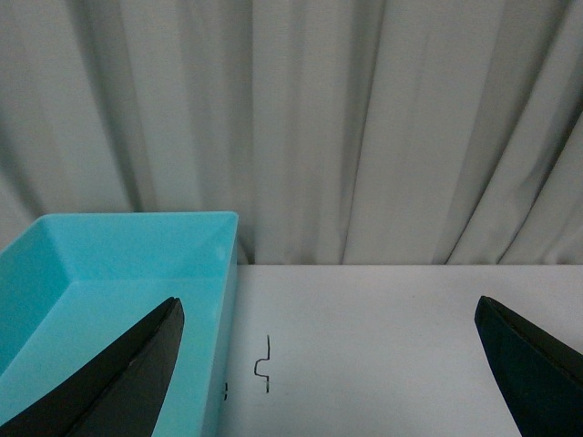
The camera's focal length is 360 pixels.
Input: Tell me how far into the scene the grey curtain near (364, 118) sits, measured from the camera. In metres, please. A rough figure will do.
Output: approx. 0.41 m
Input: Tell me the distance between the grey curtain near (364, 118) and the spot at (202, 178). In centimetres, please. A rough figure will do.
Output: approx. 20 cm
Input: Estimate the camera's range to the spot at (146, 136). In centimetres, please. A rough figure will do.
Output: approx. 41 cm
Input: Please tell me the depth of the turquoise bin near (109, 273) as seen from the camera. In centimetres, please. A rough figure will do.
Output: approx. 48 cm
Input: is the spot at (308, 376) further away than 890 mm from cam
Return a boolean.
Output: false
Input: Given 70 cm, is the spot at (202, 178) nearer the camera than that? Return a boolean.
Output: true
